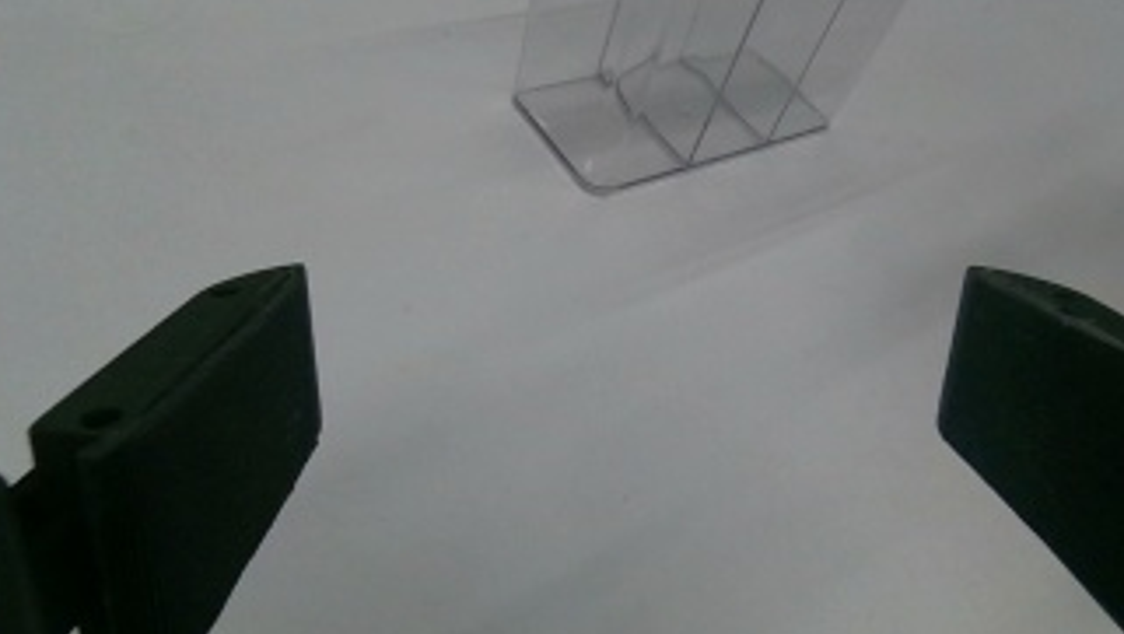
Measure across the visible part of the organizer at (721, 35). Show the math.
True size ≈ 13.4 cm
Endpoints: (526, 35), (884, 35)
Size in pixels = 884 - 526 = 358 px
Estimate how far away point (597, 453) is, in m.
0.20
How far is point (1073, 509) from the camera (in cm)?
8.2
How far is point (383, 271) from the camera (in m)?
0.22
